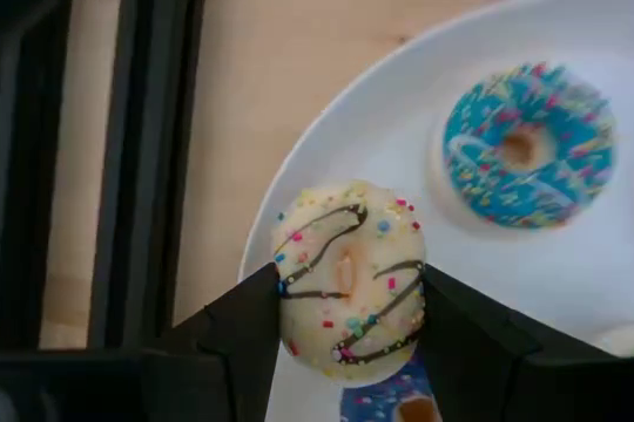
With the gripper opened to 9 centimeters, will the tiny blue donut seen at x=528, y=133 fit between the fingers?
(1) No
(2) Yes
(2) Yes
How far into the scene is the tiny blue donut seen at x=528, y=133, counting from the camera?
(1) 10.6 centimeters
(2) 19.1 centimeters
(1) 10.6 centimeters
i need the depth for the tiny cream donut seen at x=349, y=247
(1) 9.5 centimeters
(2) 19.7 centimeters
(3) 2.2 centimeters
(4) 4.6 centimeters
(1) 9.5 centimeters
